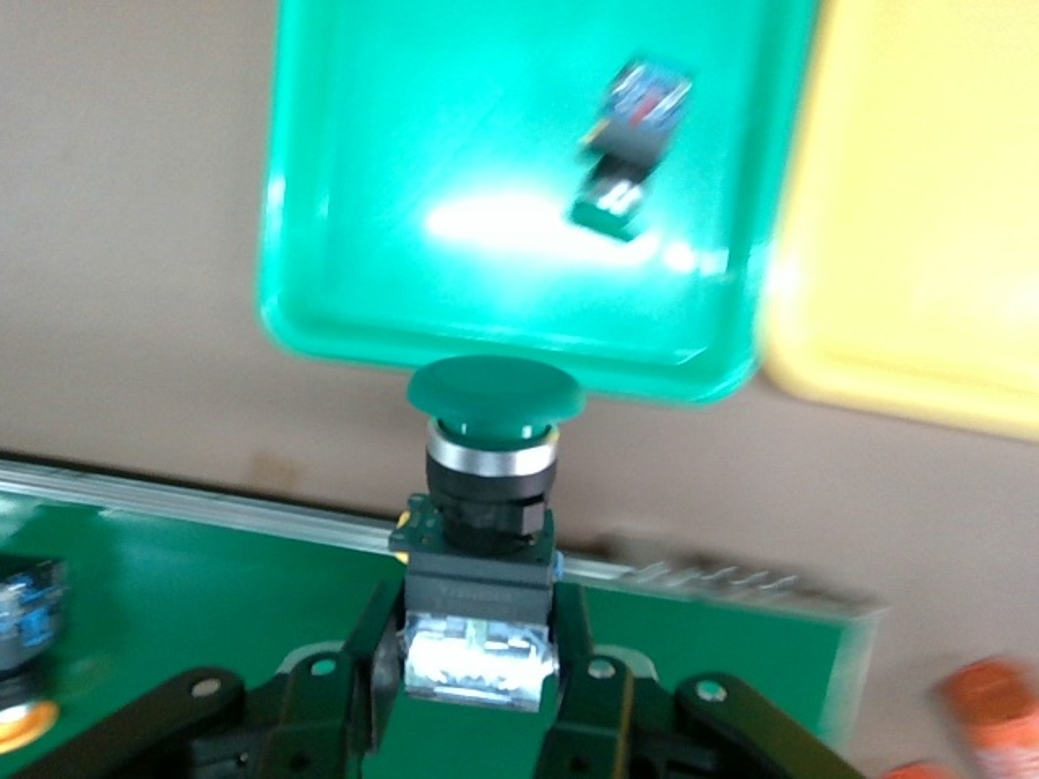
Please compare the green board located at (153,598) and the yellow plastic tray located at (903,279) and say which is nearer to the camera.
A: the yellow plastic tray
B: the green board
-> B
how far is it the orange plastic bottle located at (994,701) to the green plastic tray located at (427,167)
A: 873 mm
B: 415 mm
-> B
